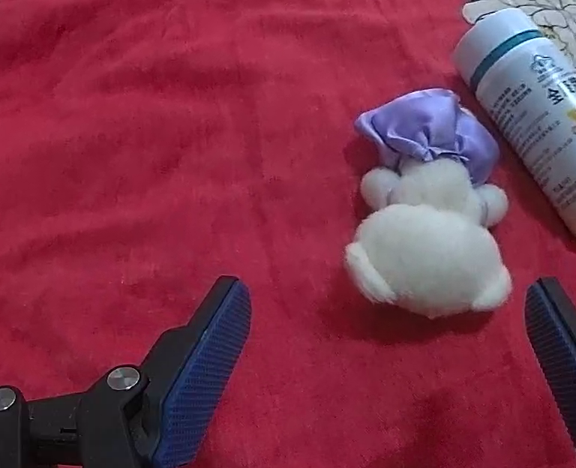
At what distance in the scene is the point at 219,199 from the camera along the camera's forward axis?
0.651 feet

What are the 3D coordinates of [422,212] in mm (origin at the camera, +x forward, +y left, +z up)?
(158, -47, 7)

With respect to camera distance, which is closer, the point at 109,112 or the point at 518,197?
the point at 518,197

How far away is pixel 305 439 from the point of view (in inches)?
6.25

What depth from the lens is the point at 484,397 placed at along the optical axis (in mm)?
157

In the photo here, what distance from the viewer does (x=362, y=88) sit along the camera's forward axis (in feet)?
0.704

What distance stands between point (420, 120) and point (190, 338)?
4.88 inches

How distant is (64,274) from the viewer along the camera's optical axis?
19.3 centimetres

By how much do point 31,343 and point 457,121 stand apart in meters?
0.212

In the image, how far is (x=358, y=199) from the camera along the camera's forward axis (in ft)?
0.636

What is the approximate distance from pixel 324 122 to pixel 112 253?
0.371ft

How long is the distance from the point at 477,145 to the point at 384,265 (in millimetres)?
72

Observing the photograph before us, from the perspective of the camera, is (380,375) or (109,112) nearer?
(380,375)

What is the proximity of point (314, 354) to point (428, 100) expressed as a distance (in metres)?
0.112

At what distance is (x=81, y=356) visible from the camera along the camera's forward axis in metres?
0.178

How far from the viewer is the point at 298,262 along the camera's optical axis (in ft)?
0.610

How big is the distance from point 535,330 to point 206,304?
8.1cm

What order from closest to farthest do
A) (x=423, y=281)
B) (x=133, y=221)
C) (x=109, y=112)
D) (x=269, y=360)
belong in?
(x=423, y=281)
(x=269, y=360)
(x=133, y=221)
(x=109, y=112)

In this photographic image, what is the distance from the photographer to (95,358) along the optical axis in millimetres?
177

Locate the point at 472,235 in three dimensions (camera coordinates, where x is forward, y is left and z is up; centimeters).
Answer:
(15.7, -6.5, -0.1)

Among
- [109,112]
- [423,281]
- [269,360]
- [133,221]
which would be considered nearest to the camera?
[423,281]

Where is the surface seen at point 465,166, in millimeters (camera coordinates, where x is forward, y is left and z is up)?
(172, -70, 26)
